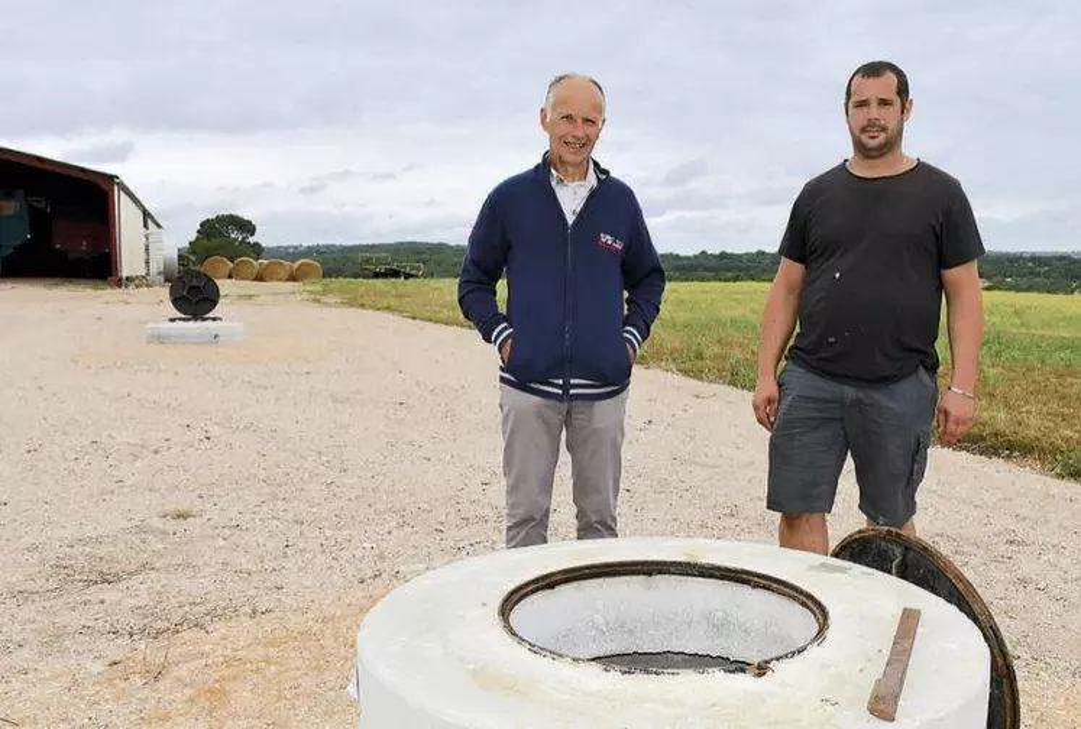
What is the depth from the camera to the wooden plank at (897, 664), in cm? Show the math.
Edges: (907, 607), (879, 719)
True size parallel to the image plane ≈ 21.3 cm
Size in pixels = √((907 - 879)² + (719 - 607)²) = 115 px
Focal length ≈ 1090 px
Distance = focal length · true size / size in pixels = 1090 · 21.3 / 115 = 201.9 cm
